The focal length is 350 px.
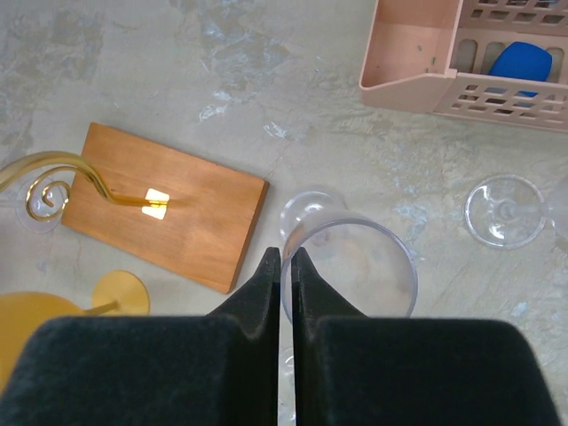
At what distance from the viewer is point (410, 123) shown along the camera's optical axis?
33.1 centimetres

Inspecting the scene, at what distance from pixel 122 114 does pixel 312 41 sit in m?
0.226

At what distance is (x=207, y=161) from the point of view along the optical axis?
353 mm

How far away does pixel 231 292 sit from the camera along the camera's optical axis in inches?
14.48

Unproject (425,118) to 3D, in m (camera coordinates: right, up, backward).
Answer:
(0.128, 0.094, -0.328)

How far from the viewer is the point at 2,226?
0.429 metres

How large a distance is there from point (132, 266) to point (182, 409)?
0.400 metres

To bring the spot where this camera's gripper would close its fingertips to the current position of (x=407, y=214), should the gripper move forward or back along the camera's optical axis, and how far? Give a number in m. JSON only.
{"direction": "forward", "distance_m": 0.182}

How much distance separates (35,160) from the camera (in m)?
0.219

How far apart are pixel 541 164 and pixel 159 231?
1.215 feet

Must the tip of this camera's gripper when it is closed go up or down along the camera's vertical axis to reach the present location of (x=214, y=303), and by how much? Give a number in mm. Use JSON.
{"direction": "down", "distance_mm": 75}

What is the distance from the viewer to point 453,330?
0.034 m

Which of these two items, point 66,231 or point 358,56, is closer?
point 358,56

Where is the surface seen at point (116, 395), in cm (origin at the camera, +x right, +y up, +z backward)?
(-1.5, -1.6, -3.1)

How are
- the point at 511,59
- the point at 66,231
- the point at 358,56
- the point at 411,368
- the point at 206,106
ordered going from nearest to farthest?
the point at 411,368 → the point at 511,59 → the point at 358,56 → the point at 206,106 → the point at 66,231

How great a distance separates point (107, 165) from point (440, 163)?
34.2 centimetres

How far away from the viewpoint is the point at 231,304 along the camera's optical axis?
86 mm

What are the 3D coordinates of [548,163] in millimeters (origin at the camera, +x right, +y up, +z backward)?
(230, 48, -307)

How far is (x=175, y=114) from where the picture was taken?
0.381 meters

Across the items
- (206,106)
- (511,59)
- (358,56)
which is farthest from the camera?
(206,106)

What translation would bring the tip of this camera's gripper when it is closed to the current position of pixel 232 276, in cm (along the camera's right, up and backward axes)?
(-5.5, -4.2, -19.7)

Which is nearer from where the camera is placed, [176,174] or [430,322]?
[430,322]

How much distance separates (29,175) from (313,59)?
1.197 ft

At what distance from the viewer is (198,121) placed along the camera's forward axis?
0.375 meters

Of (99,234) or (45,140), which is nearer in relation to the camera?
(99,234)

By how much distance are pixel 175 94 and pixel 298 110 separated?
0.140 meters

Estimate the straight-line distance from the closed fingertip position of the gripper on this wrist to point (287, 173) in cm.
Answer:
21.4
